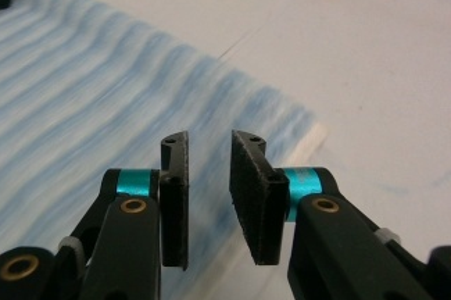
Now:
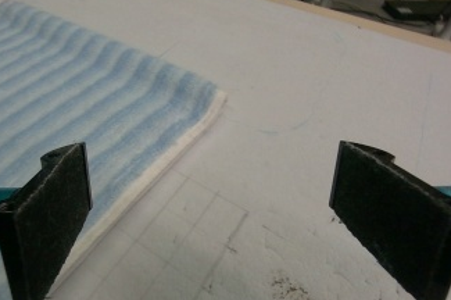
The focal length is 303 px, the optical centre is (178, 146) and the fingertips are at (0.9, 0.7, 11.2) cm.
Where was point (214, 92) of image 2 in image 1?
[308, 122]
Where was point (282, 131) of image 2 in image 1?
[416, 188]
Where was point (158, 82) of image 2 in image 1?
[221, 94]
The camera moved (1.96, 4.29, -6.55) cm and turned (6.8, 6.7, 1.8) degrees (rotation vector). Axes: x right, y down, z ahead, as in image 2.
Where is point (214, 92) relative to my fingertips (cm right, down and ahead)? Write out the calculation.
In image 1: (308, 122)
Lens distortion: small
With the camera's turn undone = (308, 122) rotated by (-6.8, -6.7, -1.8) degrees = (267, 155)
Parallax in y = 155 - 92 = 63 px
Pixels from centre = 155 - 146 = 9 px
Depth = (focal length * move down - pixels from centre * move ahead) / parallax = (303 * 4.29 - 9 * (-6.55)) / 63 = (1299.87 - (-58.95)) / 63 = 1358.82 / 63 = 21.6 cm
Right of the camera = (x - centre x) * depth / focal length = (214 - 178) * 21.6 / 303 = 2.6 cm
Down from the camera = (y - centre y) * depth / focal length = (92 - 146) * 21.6 / 303 = -3.8 cm
Offset = (right, down, depth) - fingertips = (2.6, -3.8, 21.6) - (0.9, 0.7, 11.2) = (1.7, -4.5, 10.4) cm
Would the fingertips close on that exact spot? no
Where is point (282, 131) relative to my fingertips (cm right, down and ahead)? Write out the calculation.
In image 1: (416, 188)
Lens distortion: small
With the camera's turn undone = (416, 188) rotated by (-6.8, -6.7, -1.8) degrees = (369, 214)
Parallax in x = 369 - 282 = 87 px
Pixels from centre = 369 - 178 = 191 px
Depth = (focal length * move right - pixels from centre * move ahead) / parallax = (303 * 1.96 - 191 * (-6.55)) / 87 = (593.88 - (-1251.05)) / 87 = 1844.93 / 87 = 21.2 cm
Right of the camera = (x - centre x) * depth / focal length = (282 - 178) * 21.2 / 303 = 7.3 cm
Down from the camera = (y - centre y) * depth / focal length = (131 - 146) * 21.2 / 303 = -1.0 cm
Offset = (right, down, depth) - fingertips = (7.3, -1.0, 21.2) - (0.9, 0.7, 11.2) = (6.4, -1.7, 10.0) cm
Would the fingertips close on that exact spot? no
